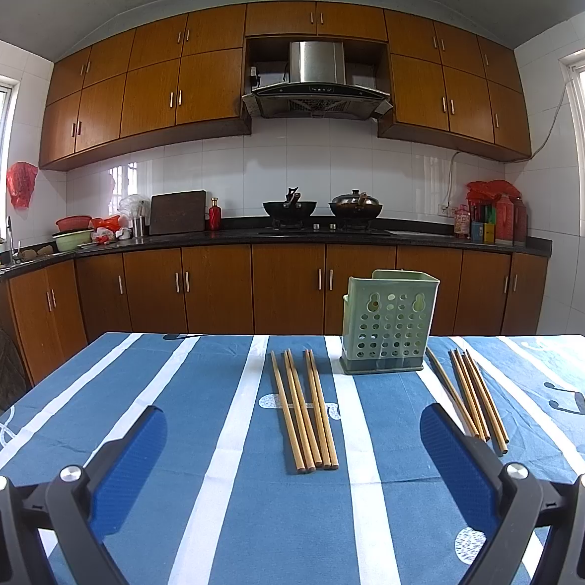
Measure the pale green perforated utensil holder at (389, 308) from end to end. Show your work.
Physical size ≈ 15.4 cm
Endpoints: (387, 372), (392, 270)
Size in pixels = sqrt((392 - 387)^2 + (372 - 270)^2) = 102 px
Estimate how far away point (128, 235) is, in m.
1.90
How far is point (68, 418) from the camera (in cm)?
29.2
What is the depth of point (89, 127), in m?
1.38
